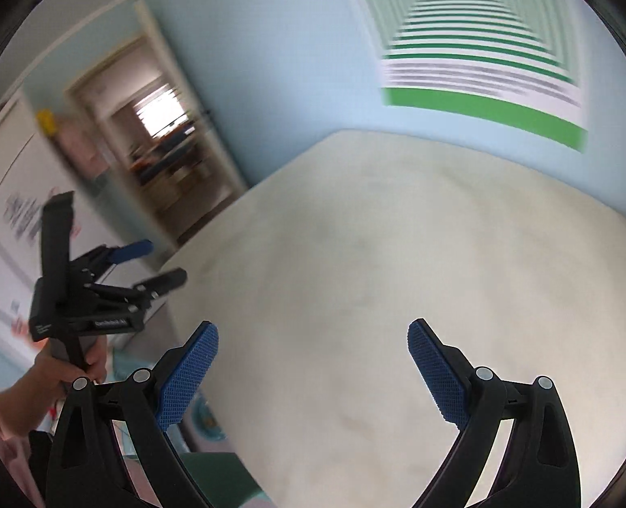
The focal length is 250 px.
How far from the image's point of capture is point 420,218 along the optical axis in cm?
34.9

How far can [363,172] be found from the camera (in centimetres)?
48.7

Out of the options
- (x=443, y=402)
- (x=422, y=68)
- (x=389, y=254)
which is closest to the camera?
(x=443, y=402)

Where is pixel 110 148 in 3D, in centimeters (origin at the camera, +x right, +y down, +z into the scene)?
(-264.0, -138.1, 220.3)

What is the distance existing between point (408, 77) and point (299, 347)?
1.883ft

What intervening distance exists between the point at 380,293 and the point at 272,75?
34.54 inches

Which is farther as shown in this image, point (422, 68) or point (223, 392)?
point (422, 68)

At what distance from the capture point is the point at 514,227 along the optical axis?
0.886 feet

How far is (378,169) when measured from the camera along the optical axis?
47.9 cm

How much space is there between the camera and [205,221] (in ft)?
7.664

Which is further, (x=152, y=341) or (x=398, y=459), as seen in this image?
(x=152, y=341)

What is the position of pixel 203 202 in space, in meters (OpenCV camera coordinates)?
(-1.318, -0.626, 2.748)

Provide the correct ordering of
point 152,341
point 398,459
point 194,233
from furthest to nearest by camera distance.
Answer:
point 194,233
point 152,341
point 398,459

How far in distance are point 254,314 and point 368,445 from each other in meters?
0.230

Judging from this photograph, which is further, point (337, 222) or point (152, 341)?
point (152, 341)

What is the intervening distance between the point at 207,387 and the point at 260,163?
1.380 m

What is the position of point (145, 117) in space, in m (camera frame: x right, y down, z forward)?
(-2.334, -1.911, 2.480)

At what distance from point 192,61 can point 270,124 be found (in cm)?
82.9

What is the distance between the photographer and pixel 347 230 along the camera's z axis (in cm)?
38.7

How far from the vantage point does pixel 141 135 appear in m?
2.600

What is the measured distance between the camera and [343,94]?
606 mm

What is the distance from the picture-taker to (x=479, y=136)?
39.2cm

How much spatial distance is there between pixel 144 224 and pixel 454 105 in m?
2.258
